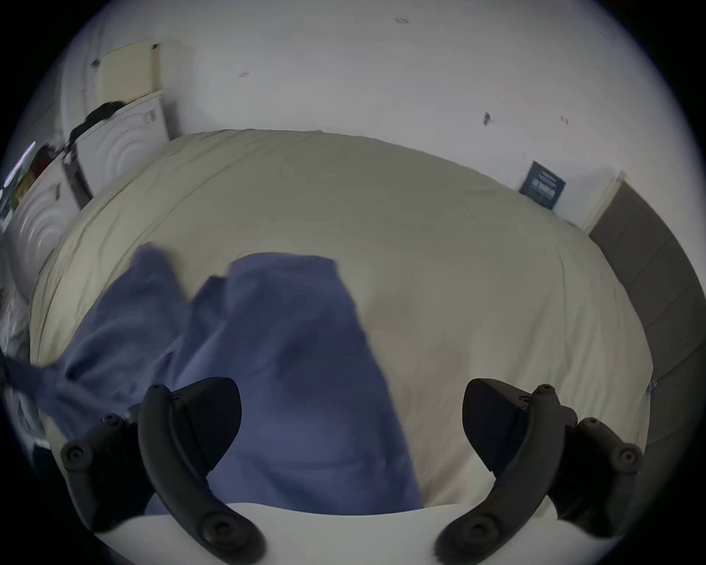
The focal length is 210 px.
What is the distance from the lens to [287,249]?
0.212 m

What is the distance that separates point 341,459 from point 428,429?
0.217 feet

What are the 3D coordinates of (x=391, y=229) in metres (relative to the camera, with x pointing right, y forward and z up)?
(0.047, 0.247, 0.065)

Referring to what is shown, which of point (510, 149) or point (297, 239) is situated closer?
point (297, 239)

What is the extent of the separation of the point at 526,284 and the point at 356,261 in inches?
8.96

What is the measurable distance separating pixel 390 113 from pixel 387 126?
0.052 meters

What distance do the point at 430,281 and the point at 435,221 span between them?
4.34 inches

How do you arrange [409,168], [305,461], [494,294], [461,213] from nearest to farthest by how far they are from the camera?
1. [305,461]
2. [494,294]
3. [461,213]
4. [409,168]

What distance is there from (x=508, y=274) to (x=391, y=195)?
20.2 centimetres

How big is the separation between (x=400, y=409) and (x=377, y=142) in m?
0.585

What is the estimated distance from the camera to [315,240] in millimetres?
224

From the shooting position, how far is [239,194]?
273 millimetres

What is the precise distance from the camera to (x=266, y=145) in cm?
41.6

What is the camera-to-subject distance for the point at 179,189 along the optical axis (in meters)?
0.286

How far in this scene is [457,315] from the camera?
18.3 cm

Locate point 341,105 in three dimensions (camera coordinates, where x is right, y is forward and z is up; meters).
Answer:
(-0.041, 0.567, 0.628)

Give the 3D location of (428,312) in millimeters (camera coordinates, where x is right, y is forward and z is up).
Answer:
(69, 182, -27)

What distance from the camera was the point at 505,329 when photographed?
0.175 meters

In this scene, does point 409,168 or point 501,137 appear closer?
point 409,168

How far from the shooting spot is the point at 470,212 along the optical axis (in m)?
0.300

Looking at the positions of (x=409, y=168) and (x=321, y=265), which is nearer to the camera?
(x=321, y=265)

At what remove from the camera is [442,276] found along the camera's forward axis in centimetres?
20.9

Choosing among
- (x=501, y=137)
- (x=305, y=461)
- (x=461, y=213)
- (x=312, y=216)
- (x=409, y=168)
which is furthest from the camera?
(x=501, y=137)
